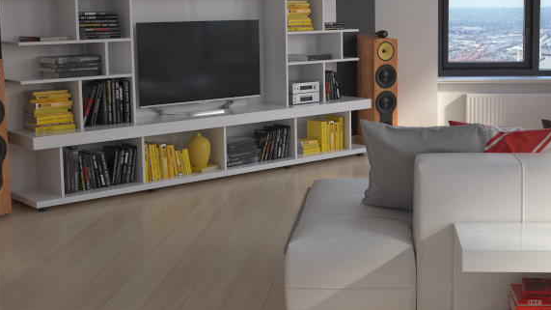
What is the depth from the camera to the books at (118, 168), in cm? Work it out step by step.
Opposite edges: (120, 150), (116, 185)
Physical size across the line of sight ≈ 24.9 cm
Apparent size = √((120 − 116)² + (185 − 150)²) = 35 px
Focal length ≈ 860 px
Depth = focal length × physical size / apparent size = 860 × 24.9 / 35 = 611.8 cm
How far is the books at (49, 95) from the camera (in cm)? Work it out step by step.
Opposite edges: (31, 94), (70, 94)
Physical size across the line of sight ≈ 26.3 cm
Apparent size = 70 − 31 = 39 px
Depth = focal length × physical size / apparent size = 860 × 26.3 / 39 = 579.9 cm
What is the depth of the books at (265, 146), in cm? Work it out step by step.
Opposite edges: (262, 129), (269, 159)
Physical size across the line of sight ≈ 25.2 cm
Apparent size = √((269 − 262)² + (159 − 129)²) = 31 px
Depth = focal length × physical size / apparent size = 860 × 25.2 / 31 = 699.1 cm
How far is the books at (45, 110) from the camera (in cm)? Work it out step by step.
Opposite edges: (24, 109), (72, 107)
Physical size across the line of sight ≈ 33.0 cm
Apparent size = √((72 − 24)² + (109 − 107)²) = 48 px
Depth = focal length × physical size / apparent size = 860 × 33.0 / 48 = 591.2 cm
